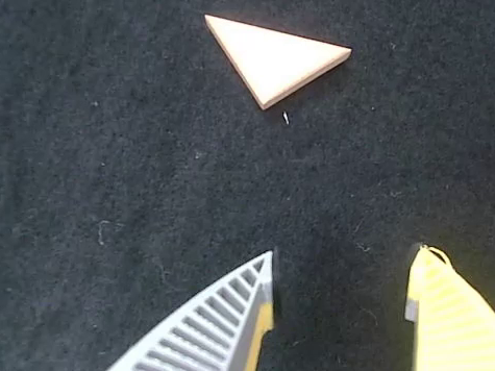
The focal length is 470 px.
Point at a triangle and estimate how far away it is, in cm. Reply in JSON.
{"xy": [277, 54], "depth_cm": 15.5}
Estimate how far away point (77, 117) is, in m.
0.158
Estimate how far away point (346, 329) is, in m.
0.155
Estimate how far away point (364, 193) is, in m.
0.161
